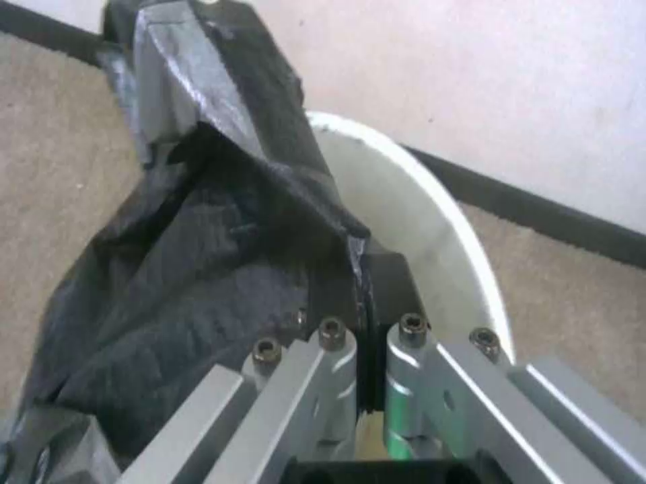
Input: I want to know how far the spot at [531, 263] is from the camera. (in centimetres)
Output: approximately 52.0 centimetres
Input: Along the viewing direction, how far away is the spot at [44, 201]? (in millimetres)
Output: approximately 492 millimetres
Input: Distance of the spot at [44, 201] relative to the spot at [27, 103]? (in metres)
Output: approximately 0.155 metres
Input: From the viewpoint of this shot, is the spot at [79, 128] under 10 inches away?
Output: no
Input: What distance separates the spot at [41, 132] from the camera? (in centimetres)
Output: approximately 52.9 centimetres
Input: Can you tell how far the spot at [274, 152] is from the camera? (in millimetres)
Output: approximately 137 millimetres
